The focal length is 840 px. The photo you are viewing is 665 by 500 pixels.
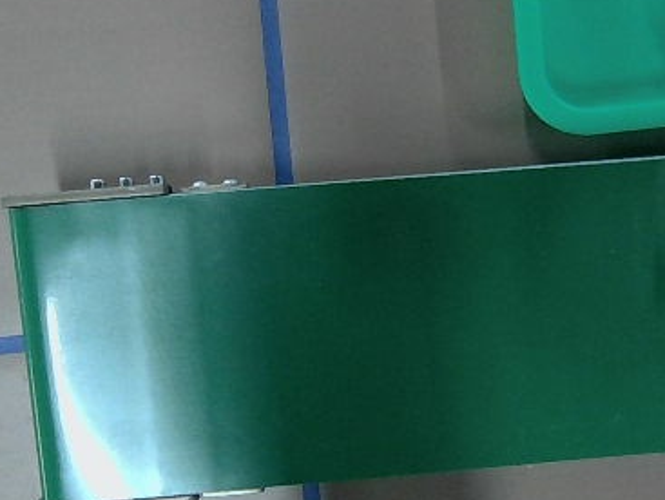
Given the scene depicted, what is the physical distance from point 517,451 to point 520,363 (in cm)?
4.5

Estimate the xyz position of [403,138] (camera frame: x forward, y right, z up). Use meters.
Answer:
(0.483, 0.040, 0.063)

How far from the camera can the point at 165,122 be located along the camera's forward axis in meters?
0.473

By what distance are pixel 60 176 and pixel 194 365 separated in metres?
0.145

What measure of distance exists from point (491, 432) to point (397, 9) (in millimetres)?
237

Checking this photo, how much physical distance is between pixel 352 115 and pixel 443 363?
0.154m

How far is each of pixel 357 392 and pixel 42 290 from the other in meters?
0.161

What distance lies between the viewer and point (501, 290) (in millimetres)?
415

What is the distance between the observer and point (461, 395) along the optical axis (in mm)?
415

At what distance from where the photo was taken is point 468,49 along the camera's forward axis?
1.588 ft

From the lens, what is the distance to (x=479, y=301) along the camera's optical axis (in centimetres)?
41.4

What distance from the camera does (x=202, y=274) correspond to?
0.404m

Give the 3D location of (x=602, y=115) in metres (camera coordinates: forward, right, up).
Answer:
(0.462, 0.145, 0.072)

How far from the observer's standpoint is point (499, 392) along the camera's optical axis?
41.7 cm

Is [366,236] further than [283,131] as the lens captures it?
No

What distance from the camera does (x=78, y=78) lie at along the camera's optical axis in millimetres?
469

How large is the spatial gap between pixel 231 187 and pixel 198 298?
2.20 inches

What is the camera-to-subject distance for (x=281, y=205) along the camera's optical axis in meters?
0.405

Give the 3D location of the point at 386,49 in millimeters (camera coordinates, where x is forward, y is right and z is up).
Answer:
(481, 30, 112)

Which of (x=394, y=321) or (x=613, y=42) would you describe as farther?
(x=613, y=42)

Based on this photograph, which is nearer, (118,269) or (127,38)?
(118,269)
